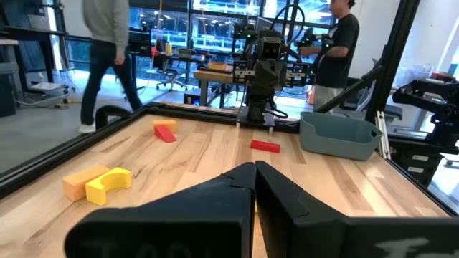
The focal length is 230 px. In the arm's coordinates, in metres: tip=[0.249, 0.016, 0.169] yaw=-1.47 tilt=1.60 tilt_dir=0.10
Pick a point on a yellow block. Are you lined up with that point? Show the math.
Yellow block: at (115, 179)
Going straight down, the gripper lands: below the image
Error right in the image ≈ -0.185 m
Error up in the image ≈ 0.242 m
Image right, in the arm's axes = (cos(yaw), sin(yaw)) = (cos(-1.47), sin(-1.47)) = (0.101, -0.995)
Image up, in the arm's axes = (-sin(yaw), cos(yaw)) = (0.995, 0.101)
Move = error right × image right + error up × image up = -0.185 × (0.101, -0.995) + 0.242 × (0.995, 0.101) = (0.222, 0.209) m
Target = tip + move = (0.249, 0.016) + (0.222, 0.209) = (0.471, 0.225) m
Distance to move = √(0.222² + 0.209²) = 0.305 m
Lined up (within 0.02 m)? 0.305 ≥ 0.02, so no
